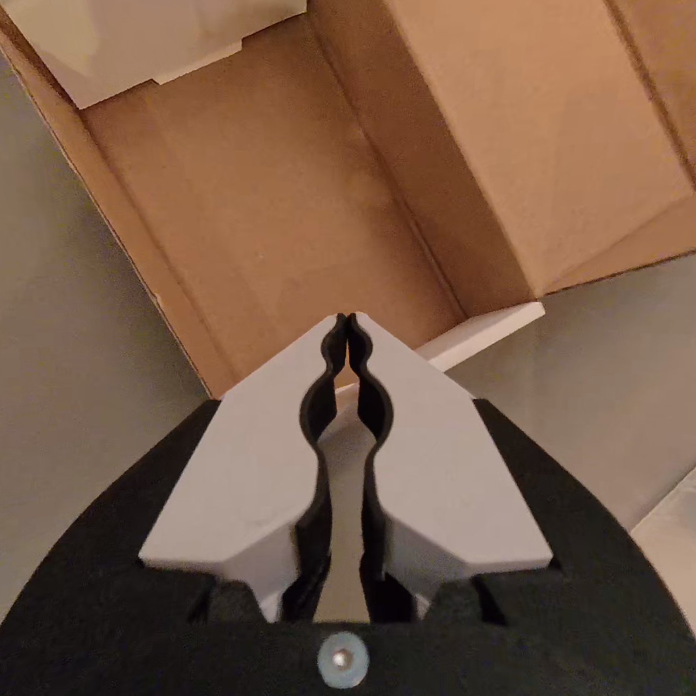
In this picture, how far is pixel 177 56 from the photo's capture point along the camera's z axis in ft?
0.550

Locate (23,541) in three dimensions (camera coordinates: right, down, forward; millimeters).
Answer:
(-121, 72, 160)

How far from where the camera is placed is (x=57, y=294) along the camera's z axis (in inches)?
6.57

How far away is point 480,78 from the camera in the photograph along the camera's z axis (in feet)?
0.488

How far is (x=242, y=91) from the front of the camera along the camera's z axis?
7.11 inches

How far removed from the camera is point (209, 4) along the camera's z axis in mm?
154

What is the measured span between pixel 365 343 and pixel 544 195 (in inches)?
3.53

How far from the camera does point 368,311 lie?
186mm

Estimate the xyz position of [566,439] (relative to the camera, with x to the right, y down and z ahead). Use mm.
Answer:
(102, 43, 202)

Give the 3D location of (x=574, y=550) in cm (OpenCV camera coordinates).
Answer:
(3.4, 3.1, 6.4)

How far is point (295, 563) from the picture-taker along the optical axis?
2.78 inches

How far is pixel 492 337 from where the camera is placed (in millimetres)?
142

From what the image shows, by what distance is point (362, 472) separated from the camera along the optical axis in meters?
0.184
